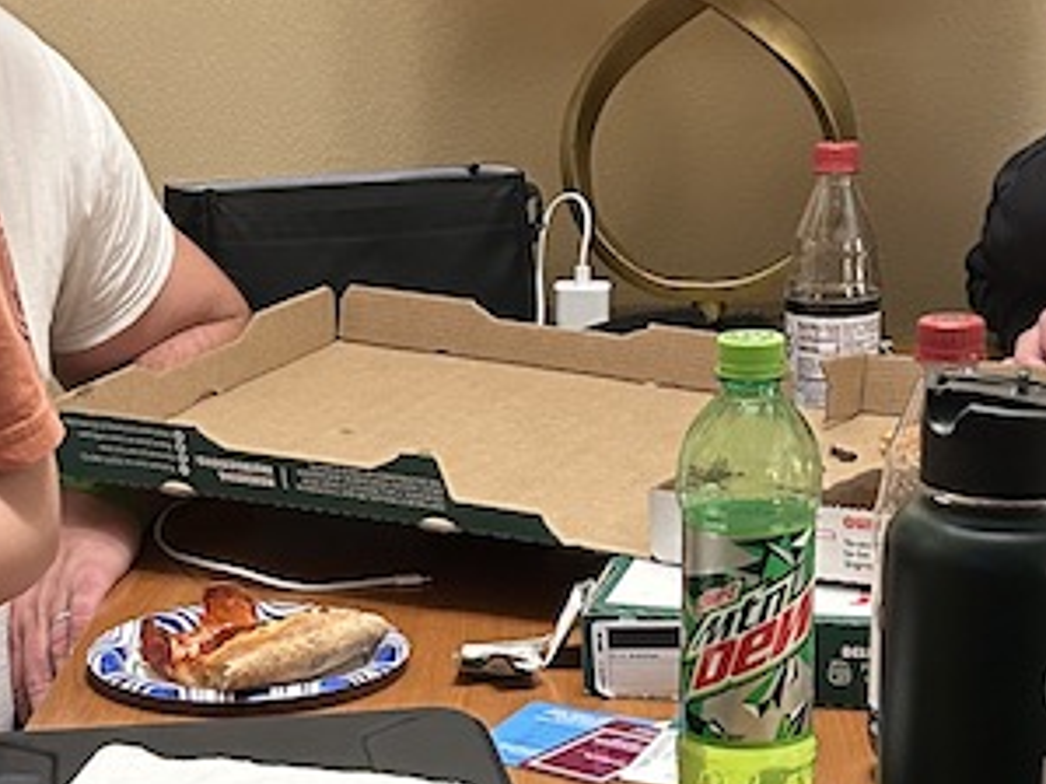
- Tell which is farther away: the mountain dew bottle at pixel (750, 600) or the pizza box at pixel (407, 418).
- The pizza box.
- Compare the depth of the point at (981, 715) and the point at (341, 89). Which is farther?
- It would be the point at (341, 89).
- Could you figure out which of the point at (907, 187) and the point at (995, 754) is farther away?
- the point at (907, 187)
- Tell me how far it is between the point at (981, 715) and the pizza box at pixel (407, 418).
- ~0.90 m
